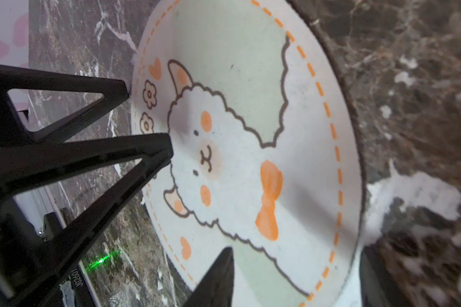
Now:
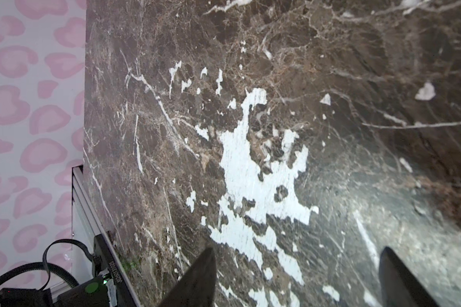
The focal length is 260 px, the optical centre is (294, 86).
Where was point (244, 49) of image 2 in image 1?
[407, 79]
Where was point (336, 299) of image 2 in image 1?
out of view
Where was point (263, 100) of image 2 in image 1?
[447, 210]
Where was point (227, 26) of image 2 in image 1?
[362, 10]
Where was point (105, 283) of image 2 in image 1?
[59, 285]
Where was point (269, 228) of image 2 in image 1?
out of view
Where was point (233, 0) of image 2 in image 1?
out of view
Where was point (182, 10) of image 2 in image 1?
out of view
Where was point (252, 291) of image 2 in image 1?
out of view
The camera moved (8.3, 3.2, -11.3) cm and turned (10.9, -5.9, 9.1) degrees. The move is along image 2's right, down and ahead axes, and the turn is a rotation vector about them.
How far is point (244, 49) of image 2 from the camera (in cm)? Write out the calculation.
Same point in image 1: (407, 79)
Lens distortion: small
With the camera's turn undone = (407, 79) rotated by (-10.9, 5.9, -9.1) degrees = (443, 108)
Disparity in x = 443 − 244 = 199 px
Pixels from centre = 443 − 294 = 149 px
Depth = (focal length × move right − pixels from centre × move ahead) ÷ disparity = (260 × 8.3 − 149 × (-11.3)) ÷ 199 = (2158 − (-1683.7)) ÷ 199 = 3841.7 ÷ 199 = 19.3 cm
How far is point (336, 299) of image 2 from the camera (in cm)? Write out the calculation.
Same point in image 1: out of view, so can't triangulate
Estimated depth ≈ 14.8 cm
